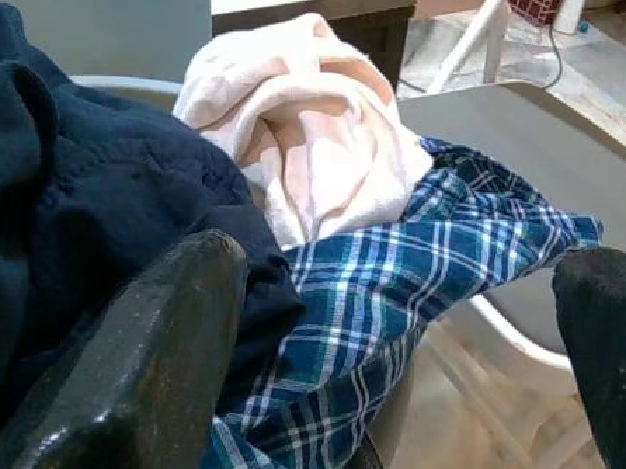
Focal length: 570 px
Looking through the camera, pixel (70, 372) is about 6.5 centimeters away.
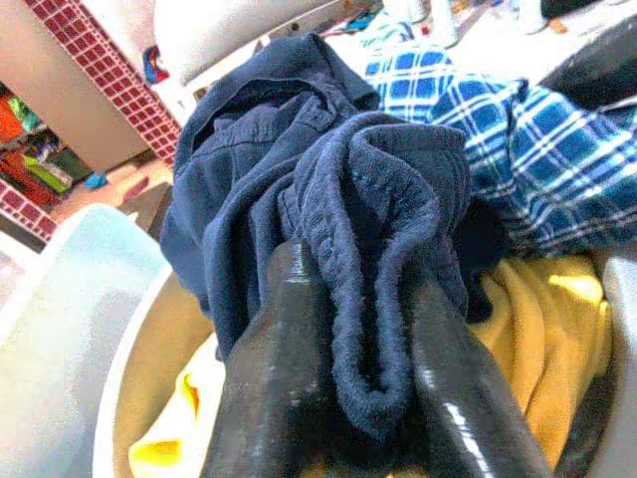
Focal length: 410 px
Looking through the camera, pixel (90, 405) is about 31.0 centimeters away.
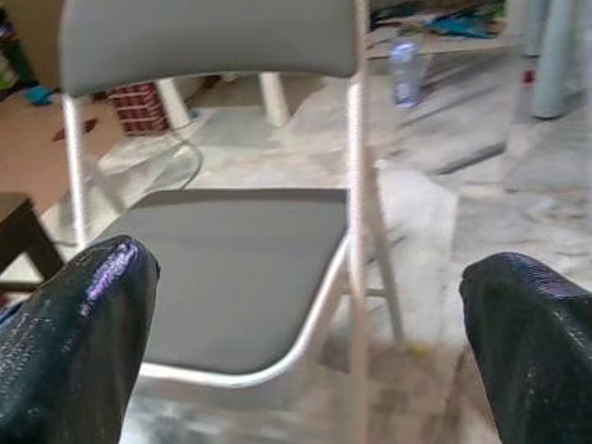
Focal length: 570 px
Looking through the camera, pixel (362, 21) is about 61.5 centimeters away.
